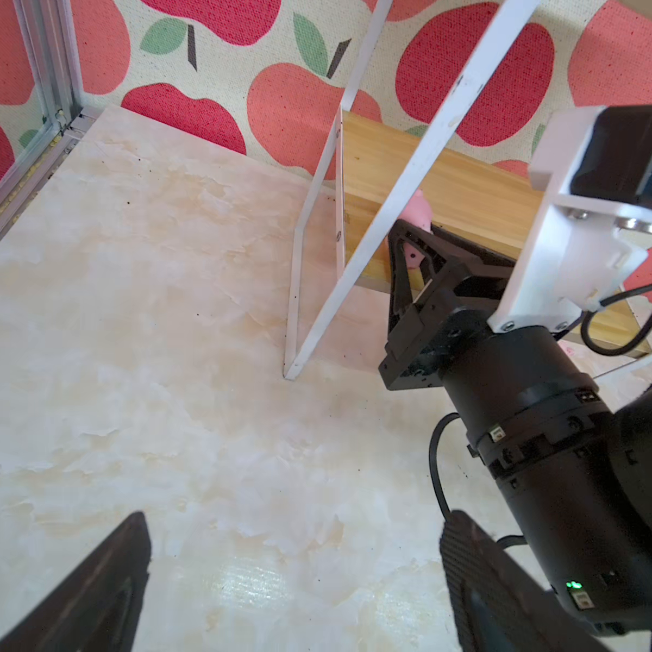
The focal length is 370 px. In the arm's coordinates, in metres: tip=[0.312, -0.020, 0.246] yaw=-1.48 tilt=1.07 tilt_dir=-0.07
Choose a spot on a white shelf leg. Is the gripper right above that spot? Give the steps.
White shelf leg: at (485, 62)
Going straight down, the gripper lands at: (209, 562)
Offset right in the picture ~ 0.064 m
Offset up in the picture ~ 0.150 m
Picture right, in the arm's axes = (cos(yaw), sin(yaw)) = (cos(-1.48), sin(-1.48)) = (0.091, -0.996)
Picture up, in the arm's axes = (-sin(yaw), cos(yaw)) = (0.996, 0.091)
Move = offset right * picture right + offset up * picture up = 0.064 * (0.091, -0.996) + 0.150 * (0.996, 0.091) = (0.155, -0.050) m
New position = tip + move = (0.312, -0.020) + (0.155, -0.050) = (0.467, -0.070) m
Length of the move = sqrt(0.155**2 + (-0.050)**2) = 0.163 m
Lined up (within 0.02 m)? 0.163 >= 0.02, so no
